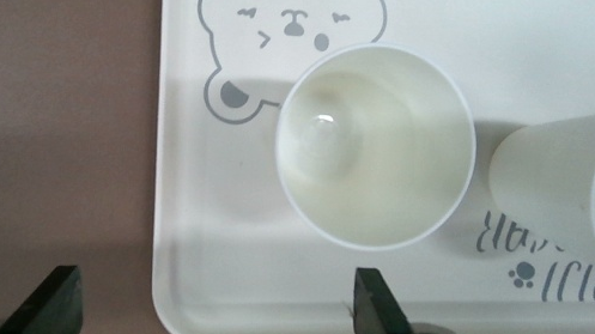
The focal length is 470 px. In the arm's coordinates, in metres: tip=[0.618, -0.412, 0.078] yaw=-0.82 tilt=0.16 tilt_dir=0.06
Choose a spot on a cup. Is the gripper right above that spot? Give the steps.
Cup: at (375, 137)
Going straight down, the gripper lands at: (212, 240)
Offset right in the picture ~ 0.089 m
Offset up in the picture ~ 0.053 m
Picture right, in the arm's axes = (cos(yaw), sin(yaw)) = (cos(-0.82), sin(-0.82)) = (0.682, -0.731)
Picture up, in the arm's axes = (-sin(yaw), cos(yaw)) = (0.731, 0.682)
Move = offset right * picture right + offset up * picture up = 0.089 * (0.682, -0.731) + 0.053 * (0.731, 0.682) = (0.099, -0.029) m
New position = tip + move = (0.618, -0.412) + (0.099, -0.029) = (0.717, -0.441) m
Distance to move = sqrt(0.099**2 + (-0.029)**2) = 0.103 m
Lined up (within 0.02 m)? 0.103 >= 0.02, so no
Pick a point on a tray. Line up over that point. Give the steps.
Tray: at (523, 22)
Going straight down, the gripper lands at: (212, 240)
Offset right in the picture ~ 0.178 m
Offset up in the picture ~ 0.118 m
Picture right, in the arm's axes = (cos(yaw), sin(yaw)) = (cos(-0.82), sin(-0.82)) = (0.682, -0.731)
Picture up, in the arm's axes = (-sin(yaw), cos(yaw)) = (0.731, 0.682)
Move = offset right * picture right + offset up * picture up = 0.178 * (0.682, -0.731) + 0.118 * (0.731, 0.682) = (0.208, -0.050) m
New position = tip + move = (0.618, -0.412) + (0.208, -0.050) = (0.826, -0.462) m
Distance to move = sqrt(0.208**2 + (-0.050)**2) = 0.214 m
Lined up to begin with (within 0.02 m)? 0.214 >= 0.02, so no
